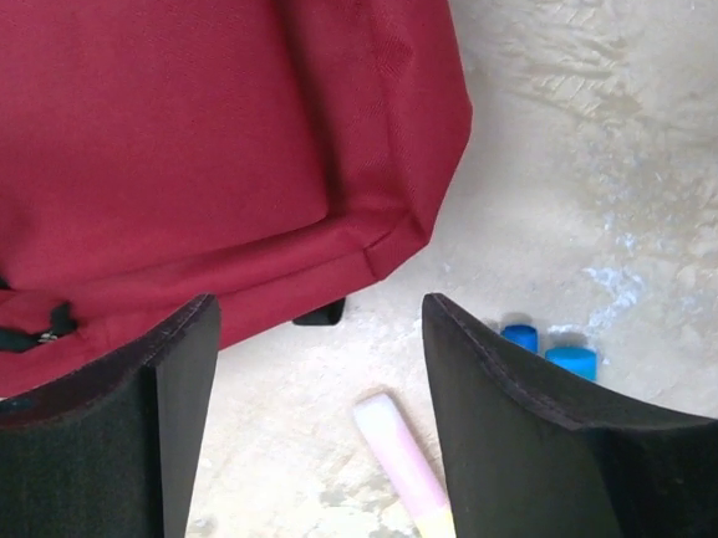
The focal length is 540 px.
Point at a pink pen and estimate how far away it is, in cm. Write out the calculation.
Location: (380, 420)
Endpoints: (389, 479), (425, 459)
Size in the image = √((425 − 389)² + (479 − 459)²) = 41 px
Actual size ≈ 2.5 cm
Depth = focal length × actual size ÷ size in the image = 540 × 2.5 ÷ 41 = 32.9 cm
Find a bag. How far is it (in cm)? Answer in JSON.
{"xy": [138, 127], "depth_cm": 18.4}
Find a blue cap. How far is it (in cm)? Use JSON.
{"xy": [574, 354], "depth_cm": 27.8}
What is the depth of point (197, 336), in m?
0.119
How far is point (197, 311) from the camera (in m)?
0.126
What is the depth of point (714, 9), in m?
0.244
